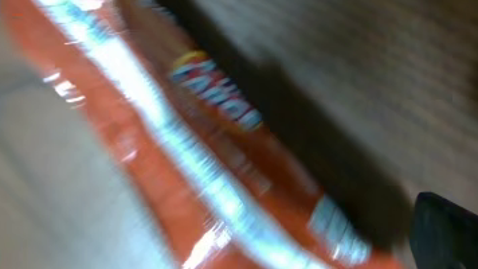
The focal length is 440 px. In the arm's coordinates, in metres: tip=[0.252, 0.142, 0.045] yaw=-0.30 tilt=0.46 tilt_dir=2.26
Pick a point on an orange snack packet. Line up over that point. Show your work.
Orange snack packet: pixel (270, 252)
Spot straight below the gripper: (229, 191)
Error right in the picture ≈ 0.013 m
Error up in the picture ≈ -0.017 m
Picture right, in the arm's axes = (cos(yaw), sin(yaw)) = (cos(-0.30), sin(-0.30)) = (0.955, -0.296)
Picture up, in the arm's axes = (-sin(yaw), cos(yaw)) = (0.296, 0.955)
Move = error right × picture right + error up × picture up = 0.013 × (0.955, -0.296) + (-0.017) × (0.296, 0.955) = (0.007, -0.020) m
Target = tip + move = (0.252, 0.142) + (0.007, -0.020) = (0.259, 0.122) m
Distance to move = √(0.007² + (-0.020)²) = 0.021 m
Lined up to begin with (within 0.02 m)? 0.021 ≥ 0.02, so no
